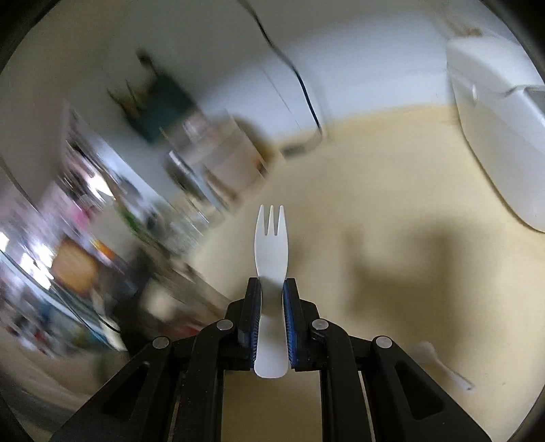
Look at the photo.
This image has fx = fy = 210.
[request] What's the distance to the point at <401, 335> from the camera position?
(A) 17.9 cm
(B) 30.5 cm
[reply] A
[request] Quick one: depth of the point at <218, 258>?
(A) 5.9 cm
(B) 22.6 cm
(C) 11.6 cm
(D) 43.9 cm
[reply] D
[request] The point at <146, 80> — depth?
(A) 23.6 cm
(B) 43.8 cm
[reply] B
